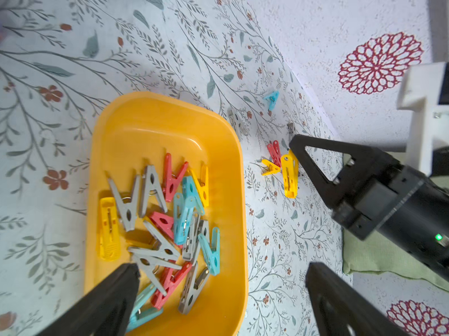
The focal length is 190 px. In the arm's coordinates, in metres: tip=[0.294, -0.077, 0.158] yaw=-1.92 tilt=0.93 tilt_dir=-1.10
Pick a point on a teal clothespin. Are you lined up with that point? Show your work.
Teal clothespin: pixel (211, 252)
Where the gripper would land if lowered straight down: (134, 233)
Offset right in the picture: about 0.089 m
Offset up in the picture: about -0.030 m
Picture right, in the arm's axes = (cos(yaw), sin(yaw)) = (cos(-1.92), sin(-1.92)) = (-0.342, -0.940)
Picture up, in the arm's axes = (-sin(yaw), cos(yaw)) = (0.940, -0.342)
Move = offset right * picture right + offset up * picture up = 0.089 * (-0.342, -0.940) + (-0.030) * (0.940, -0.342) = (-0.059, -0.073) m
Target = tip + move = (0.294, -0.077) + (-0.059, -0.073) = (0.235, -0.150) m
Length of the move = sqrt((-0.059)^2 + (-0.073)^2) = 0.094 m
Lined up (within 0.02 m)? 0.094 >= 0.02, so no
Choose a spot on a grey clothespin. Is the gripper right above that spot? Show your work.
Grey clothespin: pixel (127, 209)
Where the gripper would land if lowered straight down: (134, 233)
Offset right in the picture: about -0.011 m
Offset up in the picture: about 0.025 m
Picture right, in the arm's axes = (cos(yaw), sin(yaw)) = (cos(-1.92), sin(-1.92)) = (-0.342, -0.940)
Picture up, in the arm's axes = (-sin(yaw), cos(yaw)) = (0.940, -0.342)
Move = offset right * picture right + offset up * picture up = -0.011 * (-0.342, -0.940) + 0.025 * (0.940, -0.342) = (0.027, 0.002) m
Target = tip + move = (0.294, -0.077) + (0.027, 0.002) = (0.321, -0.075) m
Length of the move = sqrt(0.027^2 + 0.002^2) = 0.027 m
Lined up (within 0.02 m)? 0.027 >= 0.02, so no
